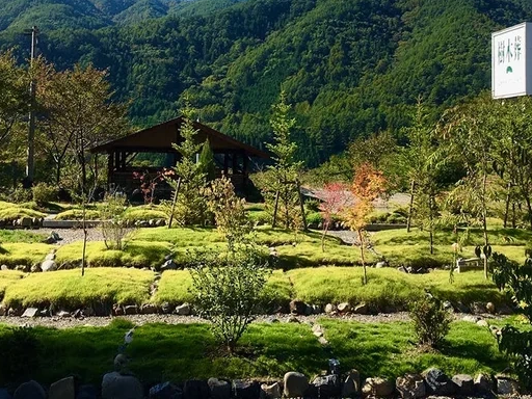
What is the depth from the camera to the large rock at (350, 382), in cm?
646.9
